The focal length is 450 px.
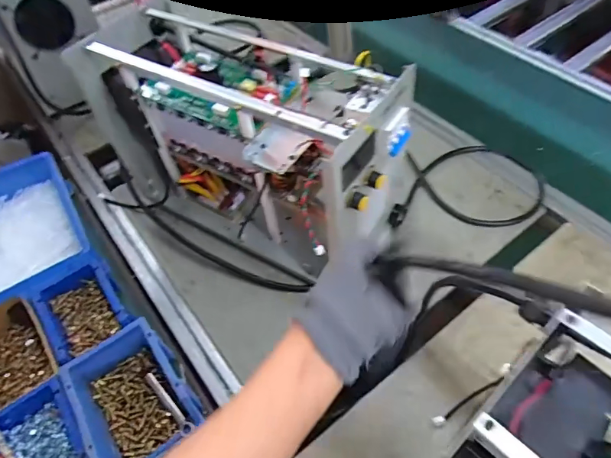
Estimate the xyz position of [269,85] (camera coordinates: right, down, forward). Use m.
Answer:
(-0.050, -0.201, 0.634)

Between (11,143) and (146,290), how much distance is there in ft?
3.088

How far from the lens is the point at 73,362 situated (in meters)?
0.602

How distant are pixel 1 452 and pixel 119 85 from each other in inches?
19.99

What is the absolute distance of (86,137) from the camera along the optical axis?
110.0cm

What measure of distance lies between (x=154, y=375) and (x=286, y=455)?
36.6 cm

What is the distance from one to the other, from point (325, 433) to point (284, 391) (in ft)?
1.051

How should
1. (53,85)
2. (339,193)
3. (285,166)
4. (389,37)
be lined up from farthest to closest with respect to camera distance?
(389,37) → (53,85) → (285,166) → (339,193)

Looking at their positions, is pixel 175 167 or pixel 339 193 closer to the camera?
pixel 339 193

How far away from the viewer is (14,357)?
676 millimetres

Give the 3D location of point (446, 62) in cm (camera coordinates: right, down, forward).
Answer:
(37.0, -43.7, 117.0)

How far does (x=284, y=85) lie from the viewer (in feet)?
2.082

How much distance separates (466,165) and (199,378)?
2.008ft

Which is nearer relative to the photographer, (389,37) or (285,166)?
(285,166)

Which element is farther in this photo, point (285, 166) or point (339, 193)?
point (285, 166)

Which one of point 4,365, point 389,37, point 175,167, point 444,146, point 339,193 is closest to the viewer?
point 339,193

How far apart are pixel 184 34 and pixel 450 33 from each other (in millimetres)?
767

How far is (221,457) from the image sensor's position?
29.5 centimetres

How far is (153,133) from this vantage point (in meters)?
0.747

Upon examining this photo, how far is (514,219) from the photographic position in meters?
0.770

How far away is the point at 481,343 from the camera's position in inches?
25.53

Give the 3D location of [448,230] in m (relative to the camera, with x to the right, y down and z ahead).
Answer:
(0.249, 0.003, 0.774)

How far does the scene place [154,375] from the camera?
619mm
